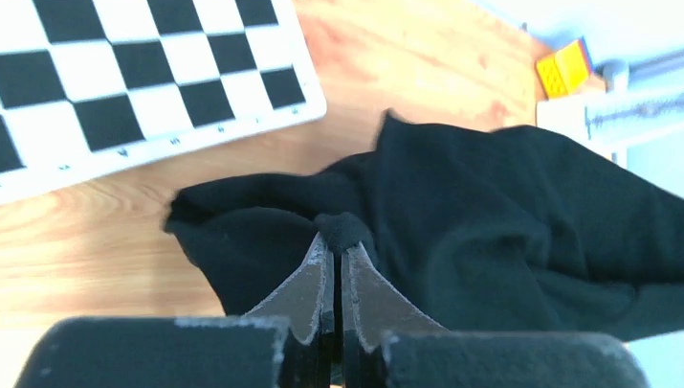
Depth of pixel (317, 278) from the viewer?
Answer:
9.8 centimeters.
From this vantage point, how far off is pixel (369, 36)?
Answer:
45.1 centimeters.
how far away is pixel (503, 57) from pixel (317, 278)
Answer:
60.3 centimeters.
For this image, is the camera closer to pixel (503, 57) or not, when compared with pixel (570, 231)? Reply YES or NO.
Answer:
NO.
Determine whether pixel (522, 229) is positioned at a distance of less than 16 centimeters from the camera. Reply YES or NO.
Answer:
NO.
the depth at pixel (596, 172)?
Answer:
27.4 centimeters.
